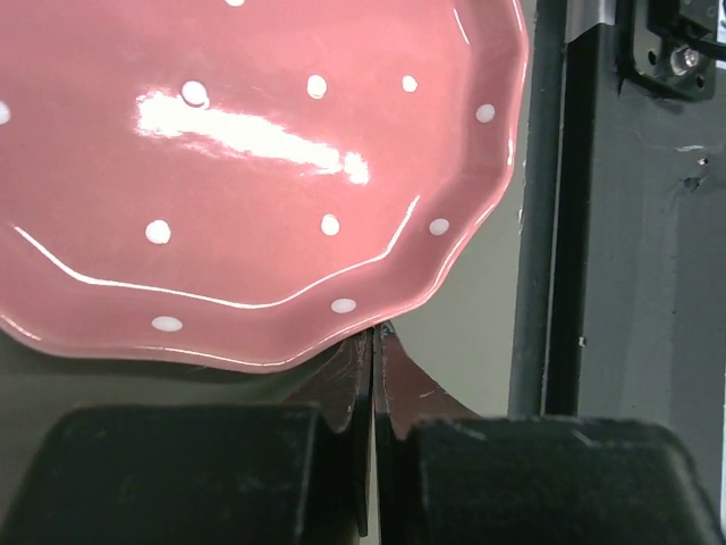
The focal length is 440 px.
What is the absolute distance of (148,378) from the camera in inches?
4.78

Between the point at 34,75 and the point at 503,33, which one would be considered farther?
the point at 503,33

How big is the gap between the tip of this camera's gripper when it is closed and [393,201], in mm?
44

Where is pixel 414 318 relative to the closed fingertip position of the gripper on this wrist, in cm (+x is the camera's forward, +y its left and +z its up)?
(1.1, -1.6, 0.3)

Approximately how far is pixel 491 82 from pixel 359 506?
0.146m

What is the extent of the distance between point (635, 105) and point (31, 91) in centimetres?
24.4

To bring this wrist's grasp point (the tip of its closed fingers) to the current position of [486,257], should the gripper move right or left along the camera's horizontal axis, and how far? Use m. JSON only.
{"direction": "right", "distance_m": 0.046}

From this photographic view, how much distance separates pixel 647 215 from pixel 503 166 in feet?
0.374

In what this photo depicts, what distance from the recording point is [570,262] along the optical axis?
0.207 m

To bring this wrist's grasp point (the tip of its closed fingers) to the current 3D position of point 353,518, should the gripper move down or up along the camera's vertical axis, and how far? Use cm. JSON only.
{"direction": "down", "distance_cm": 2.2}

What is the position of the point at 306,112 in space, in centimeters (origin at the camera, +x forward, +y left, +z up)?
(13.6, 1.9, 4.9)

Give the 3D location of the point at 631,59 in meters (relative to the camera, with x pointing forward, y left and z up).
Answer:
(0.208, -0.125, 0.102)

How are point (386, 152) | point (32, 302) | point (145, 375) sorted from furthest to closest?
point (386, 152)
point (145, 375)
point (32, 302)

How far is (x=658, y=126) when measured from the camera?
22.3cm

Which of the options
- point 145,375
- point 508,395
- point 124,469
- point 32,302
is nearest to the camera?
point 124,469

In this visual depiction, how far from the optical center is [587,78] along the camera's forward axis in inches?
8.34

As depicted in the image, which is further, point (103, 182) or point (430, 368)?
point (430, 368)

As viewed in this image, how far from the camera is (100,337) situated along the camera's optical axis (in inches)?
4.03

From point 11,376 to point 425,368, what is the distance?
0.400ft

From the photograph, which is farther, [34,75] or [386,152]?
[386,152]

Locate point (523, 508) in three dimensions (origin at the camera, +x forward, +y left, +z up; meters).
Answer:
(0.030, -0.010, -0.016)

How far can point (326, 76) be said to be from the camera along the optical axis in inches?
5.47

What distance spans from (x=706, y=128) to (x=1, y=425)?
0.323m

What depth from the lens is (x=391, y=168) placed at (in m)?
0.149

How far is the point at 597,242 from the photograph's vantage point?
0.206m

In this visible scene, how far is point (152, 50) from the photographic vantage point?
4.60 inches

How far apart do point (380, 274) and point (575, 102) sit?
147mm
